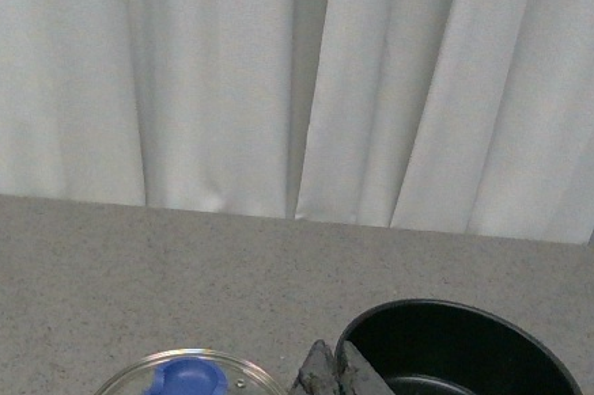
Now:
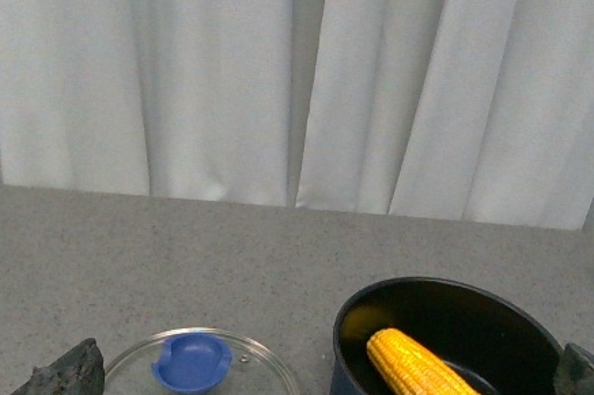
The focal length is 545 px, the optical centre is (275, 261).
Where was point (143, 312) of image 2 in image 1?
[136, 331]
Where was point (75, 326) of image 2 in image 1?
[65, 346]
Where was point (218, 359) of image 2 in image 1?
[212, 386]
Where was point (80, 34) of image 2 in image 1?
[74, 41]
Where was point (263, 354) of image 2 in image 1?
[260, 378]
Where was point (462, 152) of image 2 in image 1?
[467, 164]
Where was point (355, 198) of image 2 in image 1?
[356, 210]
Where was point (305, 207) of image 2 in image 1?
[304, 219]
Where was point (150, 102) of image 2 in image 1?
[146, 110]
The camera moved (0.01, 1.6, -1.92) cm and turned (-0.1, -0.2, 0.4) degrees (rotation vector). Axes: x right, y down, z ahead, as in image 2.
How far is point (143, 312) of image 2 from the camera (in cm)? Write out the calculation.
In image 1: (136, 331)
Lens distortion: small
With the camera's turn undone = (136, 331) rotated by (0.1, 0.2, -0.4) degrees = (139, 331)
Shift in y = 331 - 312 = 19 px
Pixels from centre = 331 - 261 = 70 px
Depth = (focal length × move down - pixels from centre × move ahead) / shift = (545 × 1.6 - 70 × (-1.92)) / 19 = (872 - (-134.4)) / 19 = 1006.4 / 19 = 53.0 cm
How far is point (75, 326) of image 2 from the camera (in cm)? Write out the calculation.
In image 1: (65, 346)
Lens distortion: small
With the camera's turn undone = (65, 346) rotated by (0.1, 0.2, -0.4) degrees = (68, 346)
Shift in y = 346 - 326 = 20 px
Pixels from centre = 346 - 261 = 85 px
Depth = (focal length × move down - pixels from centre × move ahead) / shift = (545 × 1.6 - 85 × (-1.92)) / 20 = (872 - (-163.2)) / 20 = 1035.2 / 20 = 51.8 cm
